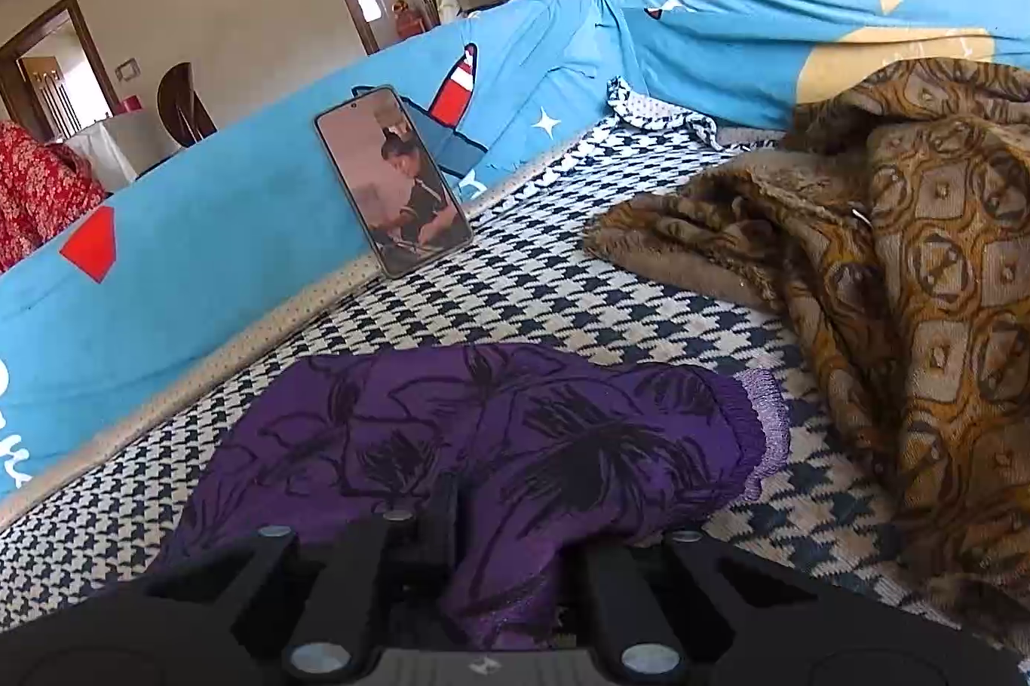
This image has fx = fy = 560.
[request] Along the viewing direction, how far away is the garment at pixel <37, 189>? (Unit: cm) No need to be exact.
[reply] Around 99 cm
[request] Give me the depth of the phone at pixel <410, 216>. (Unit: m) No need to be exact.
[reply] Around 0.44 m
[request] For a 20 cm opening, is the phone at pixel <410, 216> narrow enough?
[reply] Yes
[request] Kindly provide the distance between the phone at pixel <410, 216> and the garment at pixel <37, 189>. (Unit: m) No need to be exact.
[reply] Around 1.19 m
